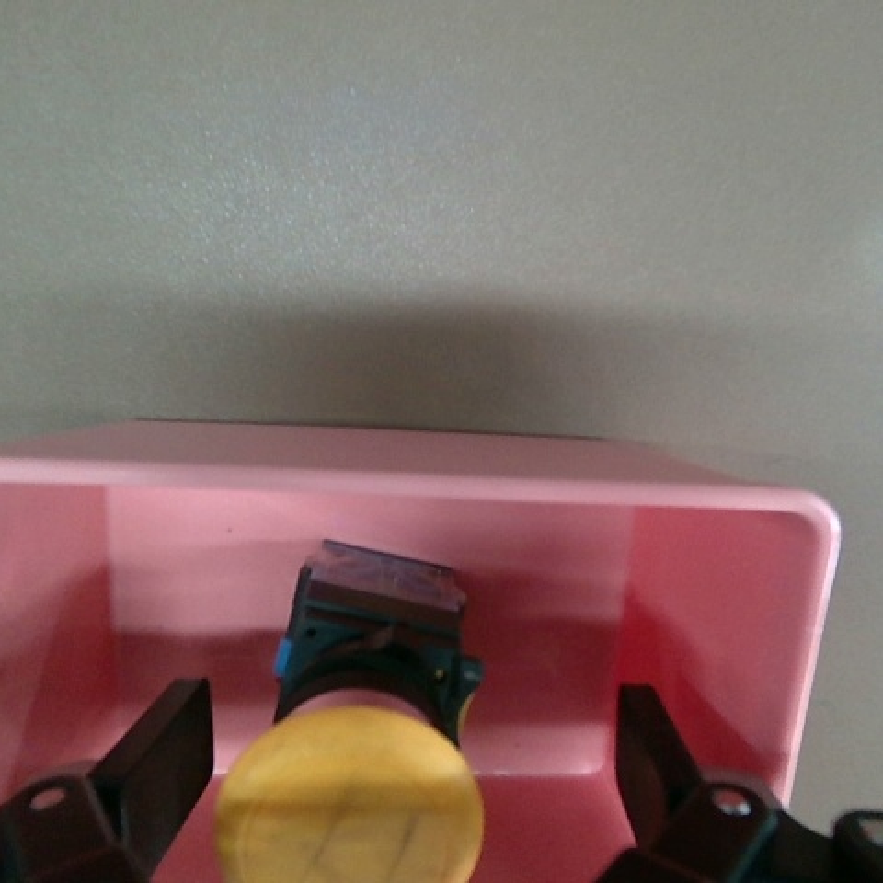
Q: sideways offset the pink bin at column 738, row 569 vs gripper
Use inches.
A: right by 2.4 inches
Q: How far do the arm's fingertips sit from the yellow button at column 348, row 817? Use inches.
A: about 2.7 inches
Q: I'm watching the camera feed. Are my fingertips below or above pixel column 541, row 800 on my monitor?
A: above
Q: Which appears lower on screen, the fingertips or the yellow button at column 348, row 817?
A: the yellow button at column 348, row 817
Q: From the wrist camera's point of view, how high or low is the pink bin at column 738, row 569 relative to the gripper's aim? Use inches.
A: up by 1.6 inches
